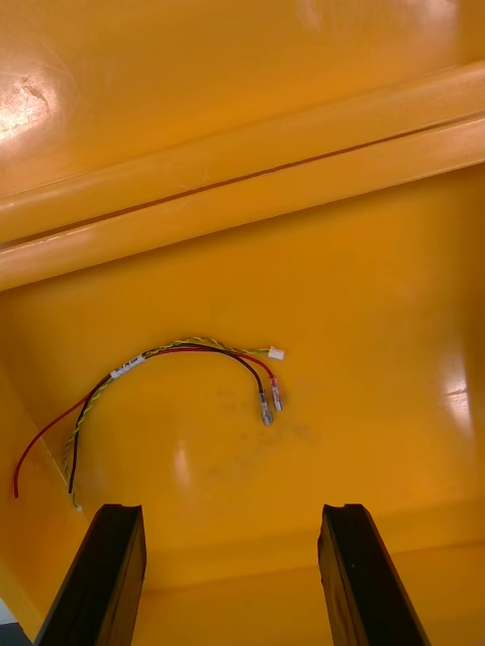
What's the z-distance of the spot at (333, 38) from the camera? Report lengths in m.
0.177 m.
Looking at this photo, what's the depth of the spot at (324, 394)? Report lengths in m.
0.245 m.
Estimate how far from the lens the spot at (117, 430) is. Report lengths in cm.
25.8 cm.
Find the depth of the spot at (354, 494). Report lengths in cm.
27.5 cm.
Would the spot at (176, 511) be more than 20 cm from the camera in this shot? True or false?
True.
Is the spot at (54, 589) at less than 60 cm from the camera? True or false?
True.
